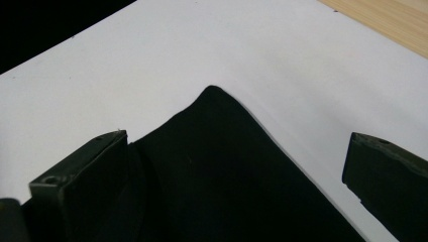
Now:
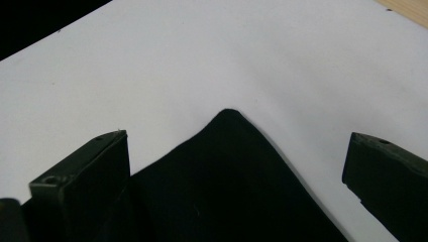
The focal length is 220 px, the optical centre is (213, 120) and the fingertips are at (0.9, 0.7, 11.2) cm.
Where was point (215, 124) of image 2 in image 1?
[203, 98]
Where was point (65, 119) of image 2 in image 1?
[80, 105]
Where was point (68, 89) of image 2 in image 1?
[82, 81]
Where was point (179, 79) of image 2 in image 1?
[173, 68]
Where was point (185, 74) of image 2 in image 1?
[178, 64]
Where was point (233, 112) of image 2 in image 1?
[217, 88]
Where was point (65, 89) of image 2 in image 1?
[79, 82]
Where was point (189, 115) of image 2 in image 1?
[181, 94]
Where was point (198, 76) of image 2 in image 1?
[189, 65]
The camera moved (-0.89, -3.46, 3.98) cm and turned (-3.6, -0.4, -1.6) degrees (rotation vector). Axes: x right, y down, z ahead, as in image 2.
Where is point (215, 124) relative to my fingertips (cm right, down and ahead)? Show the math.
In image 1: (203, 98)
Lens distortion: small
With the camera's turn undone = (203, 98) rotated by (3.6, 0.4, 1.6) degrees = (205, 84)
Parallax in y = 84 - 124 = -40 px
Pixels from centre = 84 - 120 = -36 px
Depth = (focal length * move down - pixels from centre * move ahead) / parallax = (220 * (-3.46) - (-36) * 3.98) / (-40) = (-761.2 - (-143.28)) / (-40) = -617.92 / (-40) = 15.4 cm
Right of the camera = (x - centre x) * depth / focal length = (215 - 213) * 15.4 / 220 = 0.1 cm
Down from the camera = (y - centre y) * depth / focal length = (124 - 120) * 15.4 / 220 = 0.3 cm
Offset = (right, down, depth) - fingertips = (0.1, 0.3, 15.4) - (0.9, 0.7, 11.2) = (-0.8, -0.4, 4.2) cm
Would the fingertips close on that exact spot? no
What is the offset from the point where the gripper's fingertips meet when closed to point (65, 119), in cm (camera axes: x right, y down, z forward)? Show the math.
In image 1: (80, 105)
Lens distortion: small
With the camera's turn undone = (80, 105) rotated by (3.6, 0.4, 1.6) degrees = (82, 87)
Parallax in y = 87 - 119 = -32 px
Pixels from centre = 87 - 120 = -33 px
Depth = (focal length * move down - pixels from centre * move ahead) / parallax = (220 * (-3.46) - (-33) * 3.98) / (-32) = (-761.2 - (-131.34)) / (-32) = -629.86 / (-32) = 19.7 cm
Right of the camera = (x - centre x) * depth / focal length = (65 - 213) * 19.7 / 220 = -13.3 cm
Down from the camera = (y - centre y) * depth / focal length = (119 - 120) * 19.7 / 220 = -0.1 cm
Offset = (right, down, depth) - fingertips = (-13.3, -0.1, 19.7) - (0.9, 0.7, 11.2) = (-14.2, -0.8, 8.5) cm
Would the fingertips close on that exact spot? no
